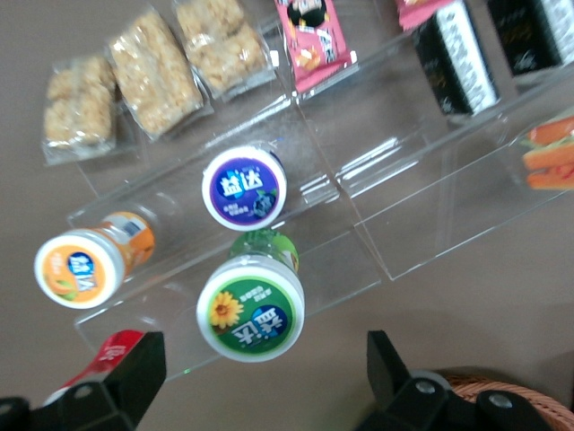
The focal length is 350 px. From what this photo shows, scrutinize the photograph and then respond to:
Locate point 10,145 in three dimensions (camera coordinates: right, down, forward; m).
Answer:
(-0.316, -0.079, 0.386)

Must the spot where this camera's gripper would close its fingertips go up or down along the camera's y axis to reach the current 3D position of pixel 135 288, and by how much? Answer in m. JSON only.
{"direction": "down", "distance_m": 0.036}

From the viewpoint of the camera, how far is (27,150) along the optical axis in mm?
387

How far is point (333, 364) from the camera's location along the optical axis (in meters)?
0.443

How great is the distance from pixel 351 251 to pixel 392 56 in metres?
0.219

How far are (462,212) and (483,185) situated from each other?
38 mm

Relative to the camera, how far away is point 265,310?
17.5 cm

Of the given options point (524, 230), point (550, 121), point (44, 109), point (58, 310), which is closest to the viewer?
point (550, 121)

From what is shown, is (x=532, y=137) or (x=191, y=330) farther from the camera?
(x=191, y=330)

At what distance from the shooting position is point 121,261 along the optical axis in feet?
0.814

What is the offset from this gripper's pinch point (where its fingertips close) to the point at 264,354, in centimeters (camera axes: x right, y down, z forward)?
(-0.4, 1.8, 2.4)

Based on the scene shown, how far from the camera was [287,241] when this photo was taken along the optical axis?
0.804 feet

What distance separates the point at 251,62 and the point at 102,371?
272 mm

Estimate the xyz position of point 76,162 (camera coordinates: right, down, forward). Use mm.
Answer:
(-243, -60, 389)

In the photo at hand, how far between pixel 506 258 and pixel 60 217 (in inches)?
20.91

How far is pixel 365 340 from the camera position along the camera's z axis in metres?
0.435

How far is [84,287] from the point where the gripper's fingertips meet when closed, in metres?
0.158

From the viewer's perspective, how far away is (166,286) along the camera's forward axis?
16.54 inches

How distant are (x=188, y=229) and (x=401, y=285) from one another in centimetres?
26.3

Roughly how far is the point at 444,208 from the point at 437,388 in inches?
13.21

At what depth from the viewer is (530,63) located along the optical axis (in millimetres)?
252

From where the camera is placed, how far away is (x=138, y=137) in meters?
0.382

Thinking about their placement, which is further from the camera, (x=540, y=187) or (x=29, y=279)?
(x=29, y=279)

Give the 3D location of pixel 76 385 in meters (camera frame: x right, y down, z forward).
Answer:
(-0.061, 0.048, 0.097)

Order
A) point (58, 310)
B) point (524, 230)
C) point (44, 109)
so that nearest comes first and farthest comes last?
1. point (44, 109)
2. point (524, 230)
3. point (58, 310)

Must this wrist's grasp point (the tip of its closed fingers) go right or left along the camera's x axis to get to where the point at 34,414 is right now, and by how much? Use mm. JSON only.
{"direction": "left", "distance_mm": 62}

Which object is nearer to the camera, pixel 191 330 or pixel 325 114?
pixel 325 114
